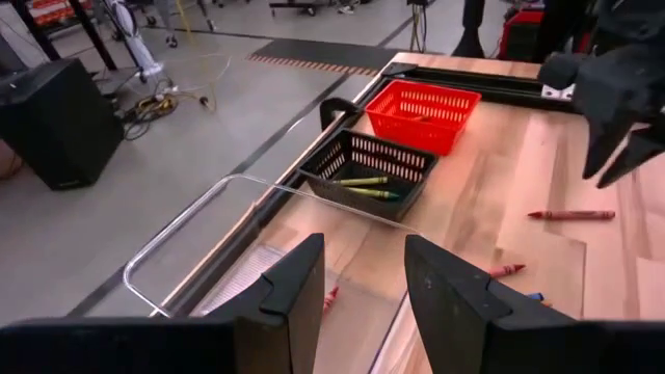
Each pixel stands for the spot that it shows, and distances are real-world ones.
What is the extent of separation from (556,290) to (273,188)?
35.8 cm

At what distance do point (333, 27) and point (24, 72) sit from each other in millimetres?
2676

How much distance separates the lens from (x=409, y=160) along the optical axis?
0.46 m

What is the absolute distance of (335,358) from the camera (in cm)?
31.5

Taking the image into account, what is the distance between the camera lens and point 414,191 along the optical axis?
0.40m

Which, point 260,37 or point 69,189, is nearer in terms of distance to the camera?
point 69,189

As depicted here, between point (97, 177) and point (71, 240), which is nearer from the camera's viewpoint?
point (71, 240)

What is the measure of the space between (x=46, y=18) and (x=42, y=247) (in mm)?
3031

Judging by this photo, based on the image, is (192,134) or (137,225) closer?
(137,225)

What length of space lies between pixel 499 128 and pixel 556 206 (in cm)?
17.9

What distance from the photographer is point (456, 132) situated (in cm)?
47.7

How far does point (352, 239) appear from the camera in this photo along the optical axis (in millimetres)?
418

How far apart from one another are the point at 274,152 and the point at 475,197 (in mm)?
1732

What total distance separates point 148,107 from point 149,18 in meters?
2.30

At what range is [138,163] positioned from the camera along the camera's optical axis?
2153 mm

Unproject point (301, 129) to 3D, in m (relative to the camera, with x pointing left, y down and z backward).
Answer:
(0.221, -0.399, -2.215)

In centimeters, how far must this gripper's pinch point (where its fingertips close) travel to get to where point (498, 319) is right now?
5.5

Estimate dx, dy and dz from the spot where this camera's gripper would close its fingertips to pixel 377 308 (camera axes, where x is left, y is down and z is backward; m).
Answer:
(-0.033, 0.103, -0.238)

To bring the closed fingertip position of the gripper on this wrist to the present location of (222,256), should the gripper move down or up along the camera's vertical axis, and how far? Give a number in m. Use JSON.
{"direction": "down", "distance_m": 0.061}

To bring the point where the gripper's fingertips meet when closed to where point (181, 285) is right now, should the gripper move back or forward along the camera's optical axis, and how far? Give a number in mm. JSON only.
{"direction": "forward", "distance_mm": 265}

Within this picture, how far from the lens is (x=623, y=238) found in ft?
1.21

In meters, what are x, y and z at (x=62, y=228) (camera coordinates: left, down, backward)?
(1.454, 0.203, -1.775)

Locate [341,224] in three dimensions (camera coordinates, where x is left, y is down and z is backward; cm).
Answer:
(-0.8, 4.5, -43.7)

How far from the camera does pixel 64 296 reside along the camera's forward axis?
1442mm

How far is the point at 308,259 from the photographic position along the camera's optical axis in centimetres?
8.4

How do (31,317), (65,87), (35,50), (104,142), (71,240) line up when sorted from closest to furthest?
(31,317) → (71,240) → (65,87) → (104,142) → (35,50)

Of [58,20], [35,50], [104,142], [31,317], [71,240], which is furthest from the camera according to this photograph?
[58,20]
